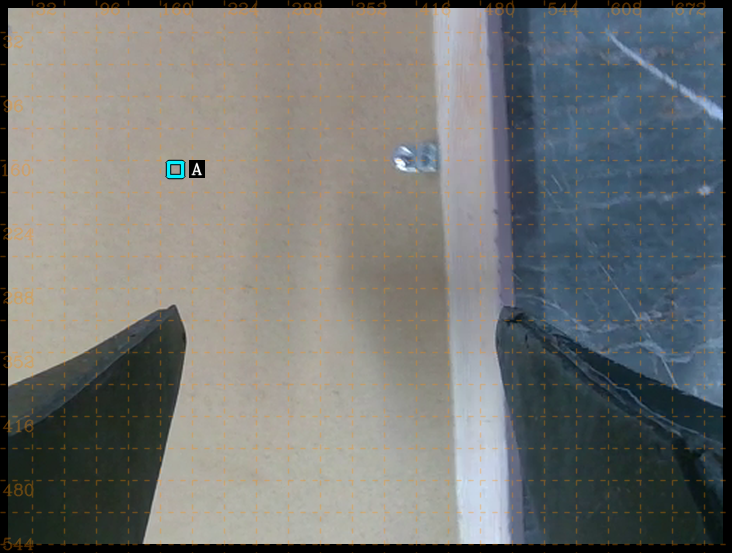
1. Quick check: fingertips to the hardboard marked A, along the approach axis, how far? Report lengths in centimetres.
9
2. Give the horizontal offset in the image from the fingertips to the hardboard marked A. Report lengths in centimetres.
left by 6
